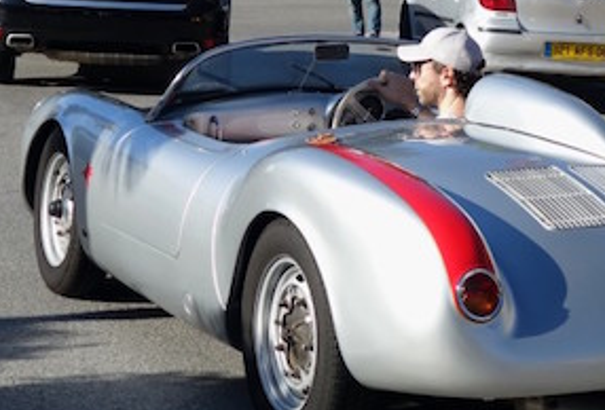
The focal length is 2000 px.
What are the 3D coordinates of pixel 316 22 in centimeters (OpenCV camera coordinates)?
(17, -232, 2536)

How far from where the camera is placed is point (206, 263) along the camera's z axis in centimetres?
677

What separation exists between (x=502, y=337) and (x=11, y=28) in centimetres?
1141

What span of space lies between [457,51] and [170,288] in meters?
1.37

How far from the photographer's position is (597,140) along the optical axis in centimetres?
651

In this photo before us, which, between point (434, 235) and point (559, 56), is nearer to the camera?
point (434, 235)

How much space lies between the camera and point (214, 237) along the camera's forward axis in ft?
22.0

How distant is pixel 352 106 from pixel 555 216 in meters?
1.74

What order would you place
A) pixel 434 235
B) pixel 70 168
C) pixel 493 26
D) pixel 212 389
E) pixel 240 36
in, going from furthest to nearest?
1. pixel 240 36
2. pixel 493 26
3. pixel 70 168
4. pixel 212 389
5. pixel 434 235

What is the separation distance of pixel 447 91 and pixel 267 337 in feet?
4.97

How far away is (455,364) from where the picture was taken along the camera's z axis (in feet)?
18.2

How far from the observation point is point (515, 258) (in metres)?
5.73

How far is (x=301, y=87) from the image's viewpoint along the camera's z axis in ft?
26.5

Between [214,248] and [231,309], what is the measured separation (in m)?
0.24

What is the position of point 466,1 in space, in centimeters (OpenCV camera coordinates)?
(139, -173, 1691)

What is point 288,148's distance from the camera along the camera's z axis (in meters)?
6.51

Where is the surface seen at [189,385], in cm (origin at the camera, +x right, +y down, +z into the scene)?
(-39, 63, 699)

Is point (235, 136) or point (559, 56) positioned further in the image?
point (559, 56)

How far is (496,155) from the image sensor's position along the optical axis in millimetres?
6417

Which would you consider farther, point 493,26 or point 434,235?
point 493,26

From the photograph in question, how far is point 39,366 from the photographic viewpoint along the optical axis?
23.9 feet

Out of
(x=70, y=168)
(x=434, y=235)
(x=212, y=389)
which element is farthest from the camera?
(x=70, y=168)

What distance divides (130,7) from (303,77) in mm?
8511
